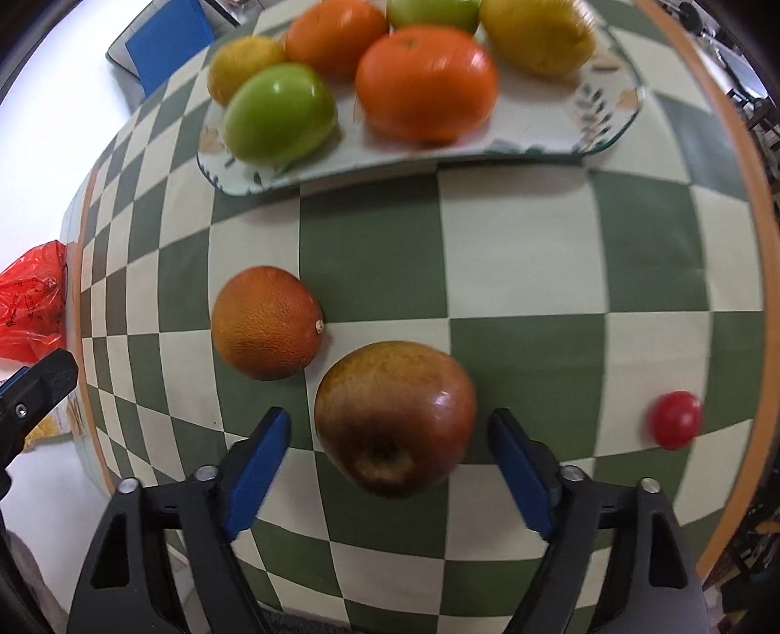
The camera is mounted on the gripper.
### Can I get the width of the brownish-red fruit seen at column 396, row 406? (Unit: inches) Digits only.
2.2

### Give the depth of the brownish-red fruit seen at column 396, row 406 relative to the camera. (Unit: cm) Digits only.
8.9

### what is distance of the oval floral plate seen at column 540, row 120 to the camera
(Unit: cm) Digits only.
10.5

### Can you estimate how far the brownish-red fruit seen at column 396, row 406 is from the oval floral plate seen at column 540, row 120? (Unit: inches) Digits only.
5.7

